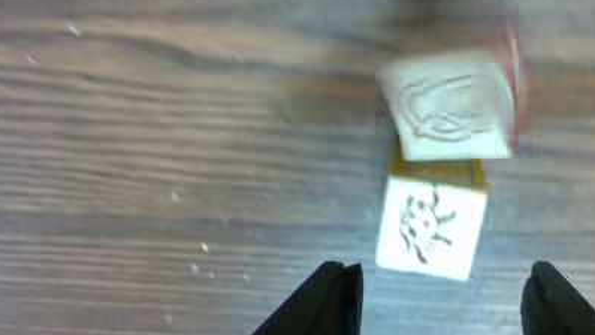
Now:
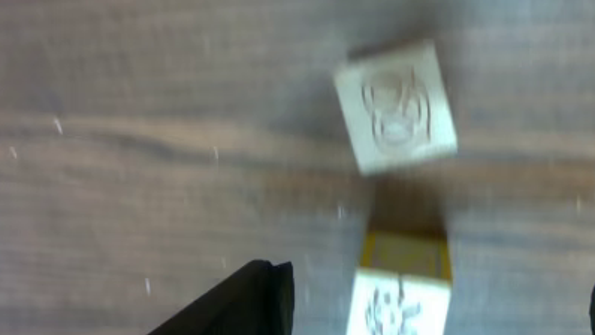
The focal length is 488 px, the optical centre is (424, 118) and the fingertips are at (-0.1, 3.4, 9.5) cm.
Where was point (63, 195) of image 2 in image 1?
[84, 101]
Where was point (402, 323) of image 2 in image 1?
[436, 228]
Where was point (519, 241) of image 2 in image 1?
[555, 152]
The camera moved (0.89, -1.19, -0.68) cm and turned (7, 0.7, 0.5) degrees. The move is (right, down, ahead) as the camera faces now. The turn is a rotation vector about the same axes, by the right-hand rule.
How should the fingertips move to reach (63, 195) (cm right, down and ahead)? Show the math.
In image 1: (84, 101)
Lens distortion: small
With the camera's turn undone = (84, 101) rotated by (-7, -0.7, -0.5) degrees = (74, 164)
Disparity in y = 164 − 195 = -31 px
Pixels from centre = 164 − 118 = 46 px
Depth = (focal length × move down − pixels from centre × move ahead) ÷ disparity = (488 × (-1.19) − 46 × (-0.68)) ÷ (-31) = (-580.72 − (-31.28)) ÷ (-31) = -549.44 ÷ (-31) = 17.7 cm
Right of the camera ≈ -13.3 cm
Down from the camera ≈ 2.8 cm
Offset = (right, down, depth) − fingertips = (-13.3, 2.8, 17.7) − (-0.1, 3.4, 9.5) = (-13.2, -0.6, 8.2) cm
Between the fingers? no
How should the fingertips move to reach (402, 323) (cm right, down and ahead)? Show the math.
In image 1: (436, 228)
Lens distortion: small
With the camera's turn undone = (436, 228) rotated by (-7, -0.7, -0.5) degrees = (432, 293)
Disparity in x = 432 − 402 = 30 px
Pixels from centre = 432 − 424 = 8 px
Depth = (focal length × move right − pixels from centre × move ahead) ÷ disparity = (488 × 0.89 − 8 × (-0.68)) ÷ 30 = (434.32 − (-5.44)) ÷ 30 = 439.76 ÷ 30 = 14.7 cm
Right of the camera = (x − centre x) × depth ÷ focal length = (402 − 424) × 14.7 ÷ 488 = -0.7 cm
Down from the camera = (y − centre y) × depth ÷ focal length = (323 − 118) × 14.7 ÷ 488 = 6.2 cm
Offset = (right, down, depth) − fingertips = (-0.7, 6.2, 14.7) − (-0.1, 3.4, 9.5) = (-0.6, 2.8, 5.2) cm
Between the fingers? no
